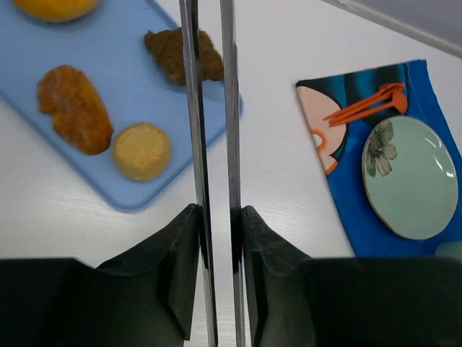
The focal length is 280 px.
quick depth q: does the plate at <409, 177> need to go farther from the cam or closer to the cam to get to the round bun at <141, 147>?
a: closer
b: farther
a
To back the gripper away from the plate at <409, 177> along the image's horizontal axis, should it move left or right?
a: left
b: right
a
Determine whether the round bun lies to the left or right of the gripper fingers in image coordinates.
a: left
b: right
a
